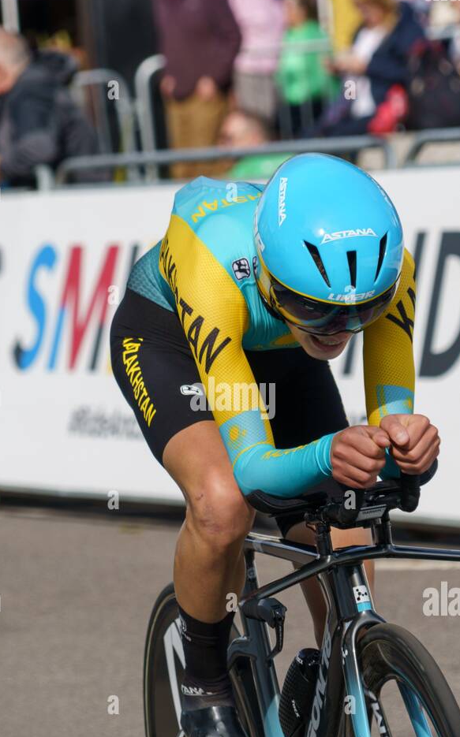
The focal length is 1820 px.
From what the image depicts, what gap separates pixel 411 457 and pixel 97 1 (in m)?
10.7

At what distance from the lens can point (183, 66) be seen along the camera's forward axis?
13.9m

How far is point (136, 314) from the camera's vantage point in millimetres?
4270

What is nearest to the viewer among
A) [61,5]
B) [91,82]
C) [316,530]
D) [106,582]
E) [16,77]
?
[316,530]

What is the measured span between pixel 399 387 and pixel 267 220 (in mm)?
487

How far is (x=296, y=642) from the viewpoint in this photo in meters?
7.00

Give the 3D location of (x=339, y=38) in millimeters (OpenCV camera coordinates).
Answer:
(863, -2599, 14424)

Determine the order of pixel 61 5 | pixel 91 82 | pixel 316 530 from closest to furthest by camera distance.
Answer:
1. pixel 316 530
2. pixel 91 82
3. pixel 61 5

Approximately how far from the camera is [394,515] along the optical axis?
27.7ft

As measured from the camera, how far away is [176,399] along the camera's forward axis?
4047 mm

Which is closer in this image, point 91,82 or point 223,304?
point 223,304

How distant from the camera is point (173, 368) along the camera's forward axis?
412 cm

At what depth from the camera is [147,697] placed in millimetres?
4574

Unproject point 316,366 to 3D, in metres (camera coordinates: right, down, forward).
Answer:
(0.20, 0.00, 4.23)

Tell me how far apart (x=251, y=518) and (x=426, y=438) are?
58 centimetres

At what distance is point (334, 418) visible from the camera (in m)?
4.22

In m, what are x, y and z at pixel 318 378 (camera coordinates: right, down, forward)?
(0.21, 0.02, 4.23)

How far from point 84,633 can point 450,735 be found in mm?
4258

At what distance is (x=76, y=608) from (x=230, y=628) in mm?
3685

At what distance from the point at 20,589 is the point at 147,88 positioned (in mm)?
6866

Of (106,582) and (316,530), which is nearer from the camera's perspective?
(316,530)

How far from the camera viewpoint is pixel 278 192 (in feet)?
11.9

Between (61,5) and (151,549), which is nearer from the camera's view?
(151,549)
